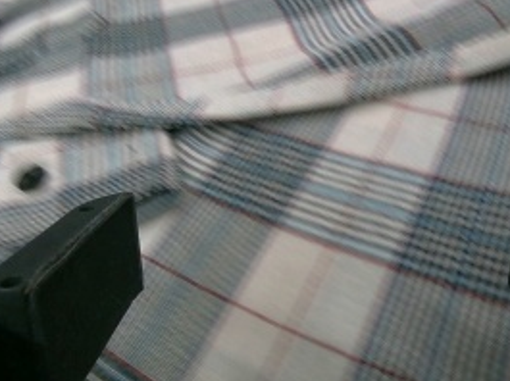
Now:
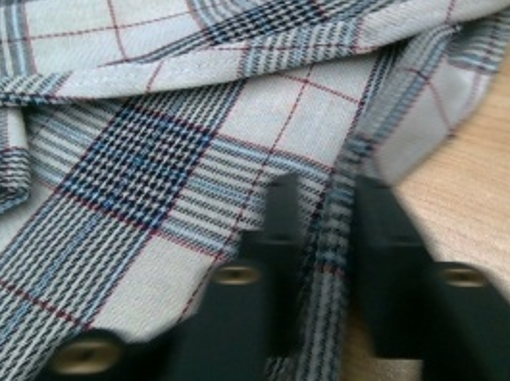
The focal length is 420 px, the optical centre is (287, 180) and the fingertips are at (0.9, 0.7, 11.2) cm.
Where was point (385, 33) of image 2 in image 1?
[476, 63]
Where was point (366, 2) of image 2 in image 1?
[458, 36]
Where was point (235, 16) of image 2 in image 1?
[342, 49]
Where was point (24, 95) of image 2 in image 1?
[176, 119]
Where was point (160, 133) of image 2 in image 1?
[277, 148]
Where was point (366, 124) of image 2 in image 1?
[469, 141]
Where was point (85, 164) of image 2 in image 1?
[217, 173]
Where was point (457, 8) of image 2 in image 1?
out of view
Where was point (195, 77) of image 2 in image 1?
[311, 100]
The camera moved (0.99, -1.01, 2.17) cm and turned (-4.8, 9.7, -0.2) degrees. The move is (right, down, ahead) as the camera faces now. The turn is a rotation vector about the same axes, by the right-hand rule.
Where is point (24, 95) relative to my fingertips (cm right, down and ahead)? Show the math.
Same point in image 1: (176, 119)
Lens distortion: small
Corrected for the turn = (176, 119) rotated by (4.8, -9.7, 0.2) degrees = (93, 77)
Disparity in x = 93 - 24 = 69 px
Pixels from centre = 93 - 287 = -194 px
Depth = (focal length * move right - pixels from centre * move ahead) / disparity = (420 * 0.99 - (-194) * 2.17) / 69 = (415.8 - (-420.98)) / 69 = 836.78 / 69 = 12.1 cm
Right of the camera = (x - centre x) * depth / focal length = (24 - 287) * 12.1 / 420 = -7.6 cm
Down from the camera = (y - centre y) * depth / focal length = (95 - 180) * 12.1 / 420 = -2.4 cm
Offset = (right, down, depth) - fingertips = (-7.6, -2.4, 12.1) - (0.9, 0.7, 11.2) = (-8.5, -3.1, 0.9) cm
Would the fingertips close on that exact spot? no
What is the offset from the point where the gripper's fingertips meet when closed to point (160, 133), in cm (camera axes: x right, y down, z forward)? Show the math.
Same point in image 1: (277, 148)
Lens distortion: small
Corrected for the turn = (277, 148) rotated by (4.8, -9.7, 0.2) degrees = (205, 111)
Disparity in x = 205 - 160 = 45 px
Pixels from centre = 205 - 287 = -82 px
Depth = (focal length * move right - pixels from centre * move ahead) / disparity = (420 * 0.99 - (-82) * 2.17) / 45 = (415.8 - (-177.94)) / 45 = 593.74 / 45 = 13.2 cm
Right of the camera = (x - centre x) * depth / focal length = (160 - 287) * 13.2 / 420 = -4.0 cm
Down from the camera = (y - centre y) * depth / focal length = (133 - 180) * 13.2 / 420 = -1.5 cm
Offset = (right, down, depth) - fingertips = (-4.0, -1.5, 13.2) - (0.9, 0.7, 11.2) = (-4.9, -2.2, 2.0) cm
Would the fingertips close on that exact spot? no
